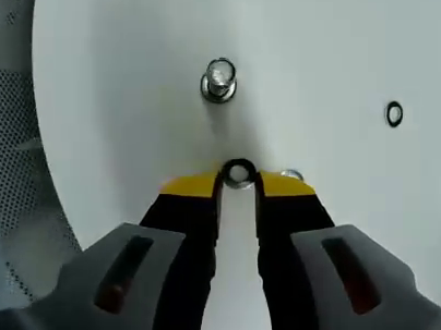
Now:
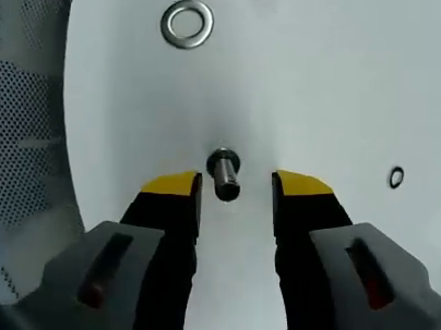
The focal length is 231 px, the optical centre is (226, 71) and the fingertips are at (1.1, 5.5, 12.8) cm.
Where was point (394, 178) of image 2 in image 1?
[392, 114]
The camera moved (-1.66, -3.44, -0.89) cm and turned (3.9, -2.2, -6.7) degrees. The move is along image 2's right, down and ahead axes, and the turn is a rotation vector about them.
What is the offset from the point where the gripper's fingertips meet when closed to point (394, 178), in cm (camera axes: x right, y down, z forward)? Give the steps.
Match in image 1: (392, 114)
Lens distortion: too large to triangulate
Estimated depth ≈ 14.1 cm
Right of the camera ≈ 14.1 cm
Down from the camera ≈ 9.1 cm
From the fingertips = (right, down, depth) - fingertips = (14.1, 9.1, 14.1) - (1.1, 5.5, 12.8) = (13.0, 3.6, 1.3) cm
Would closing now pinch that exact spot? no
